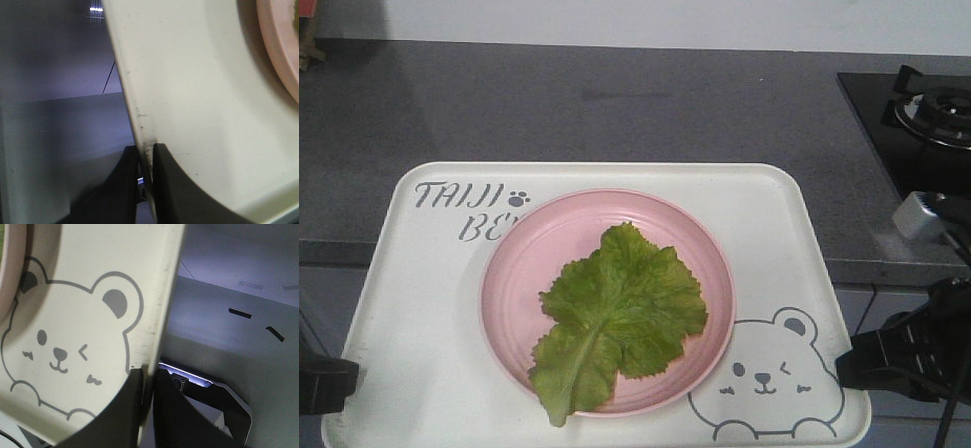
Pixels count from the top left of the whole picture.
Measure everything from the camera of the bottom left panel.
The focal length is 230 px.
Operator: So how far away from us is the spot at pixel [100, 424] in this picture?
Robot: 6.9 centimeters
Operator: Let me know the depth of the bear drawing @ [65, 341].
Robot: 14.0 centimeters
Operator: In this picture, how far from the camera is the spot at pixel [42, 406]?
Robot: 15.1 centimeters
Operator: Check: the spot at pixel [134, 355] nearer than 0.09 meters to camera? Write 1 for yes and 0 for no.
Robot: 0
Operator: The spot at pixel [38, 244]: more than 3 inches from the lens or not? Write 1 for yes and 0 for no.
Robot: 1
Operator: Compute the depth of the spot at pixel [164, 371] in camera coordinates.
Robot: 11.2 centimeters
